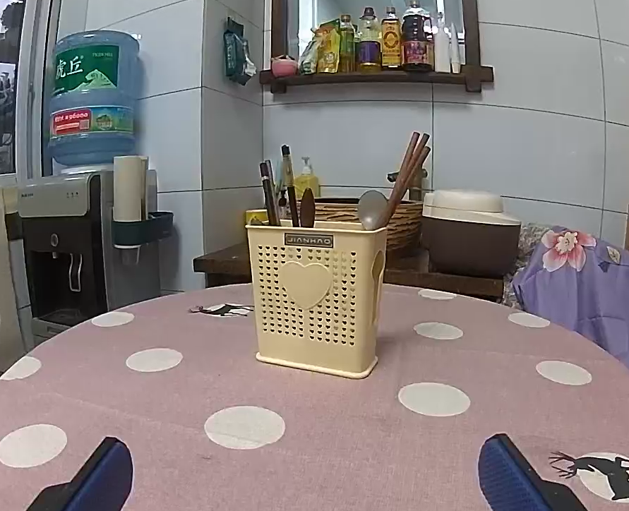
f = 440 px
camera to the spot at pixel <435, 126> distance pls
Roughly is fine. Tell me briefly.
Close to 53 inches.
I want to know how far the spot at pixel <529, 26> is from the camera. Roughly is fine. Tell me briefly.
Somewhere near 47 inches.
What is the depth value of the spot at pixel <570, 99>? Roughly is fine. Answer in a sentence.
The depth is 47 inches.
nearer the camera? the spot at pixel <131, 61> or the spot at pixel <275, 377>
Answer in a sentence.
The closer one is the spot at pixel <275, 377>.
